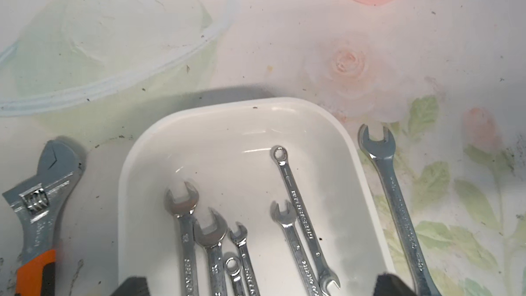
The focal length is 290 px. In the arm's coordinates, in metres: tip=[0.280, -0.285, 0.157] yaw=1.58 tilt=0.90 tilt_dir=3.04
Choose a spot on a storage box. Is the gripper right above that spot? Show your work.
Storage box: at (140, 159)
Going straight down, the gripper lands at: (235, 264)
Offset right in the picture ≈ -0.069 m
Offset up in the picture ≈ 0.061 m
Picture right, in the arm's axes = (cos(yaw), sin(yaw)) = (cos(1.58), sin(1.58)) = (-0.009, 1.000)
Picture up, in the arm's axes = (-sin(yaw), cos(yaw)) = (-1.000, -0.009)
Move = offset right × picture right + offset up × picture up = -0.069 × (-0.009, 1.000) + 0.061 × (-1.000, -0.009) = (-0.060, -0.070) m
Goal = tip + move = (0.280, -0.285) + (-0.060, -0.070) = (0.220, -0.355) m
Distance to move = √((-0.060)² + (-0.070)²) = 0.092 m
Lined up (within 0.02 m)? 0.092 ≥ 0.02, so no
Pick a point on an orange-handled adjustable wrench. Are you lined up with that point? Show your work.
Orange-handled adjustable wrench: at (40, 217)
Going straight down, the gripper lands at: (235, 264)
Offset right in the picture ≈ -0.150 m
Offset up in the picture ≈ 0.030 m
Picture right, in the arm's axes = (cos(yaw), sin(yaw)) = (cos(1.58), sin(1.58)) = (-0.009, 1.000)
Picture up, in the arm's axes = (-sin(yaw), cos(yaw)) = (-1.000, -0.009)
Move = offset right × picture right + offset up × picture up = -0.150 × (-0.009, 1.000) + 0.030 × (-1.000, -0.009) = (-0.029, -0.150) m
Goal = tip + move = (0.280, -0.285) + (-0.029, -0.150) = (0.251, -0.435) m
Distance to move = √((-0.029)² + (-0.150)²) = 0.153 m
Lined up (within 0.02 m)? 0.153 ≥ 0.02, so no
